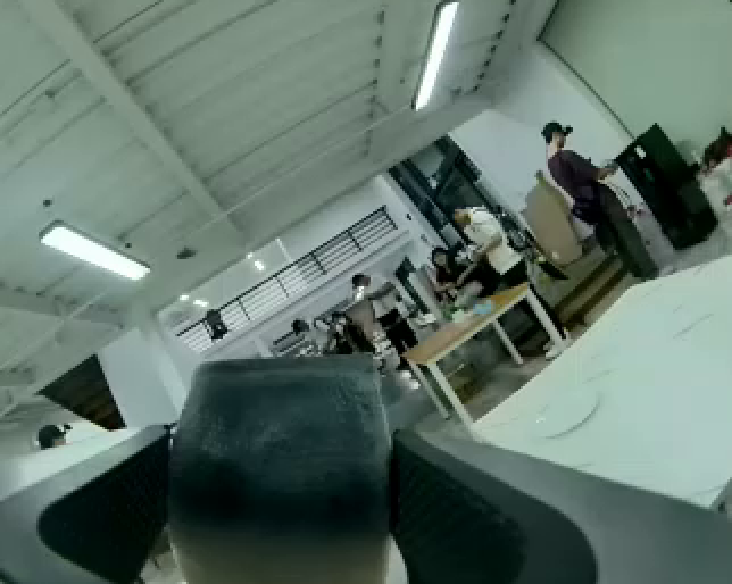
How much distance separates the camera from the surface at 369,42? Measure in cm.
It's roughly 238.2 cm from the lens.

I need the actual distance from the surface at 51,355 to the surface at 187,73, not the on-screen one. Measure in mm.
The distance is about 4227 mm.

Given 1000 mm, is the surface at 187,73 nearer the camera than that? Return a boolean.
False

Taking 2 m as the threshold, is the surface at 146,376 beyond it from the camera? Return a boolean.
True

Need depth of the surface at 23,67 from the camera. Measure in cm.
Roughly 88.5 cm from the viewpoint.

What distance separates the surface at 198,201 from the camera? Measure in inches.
It's about 102.2 in away.

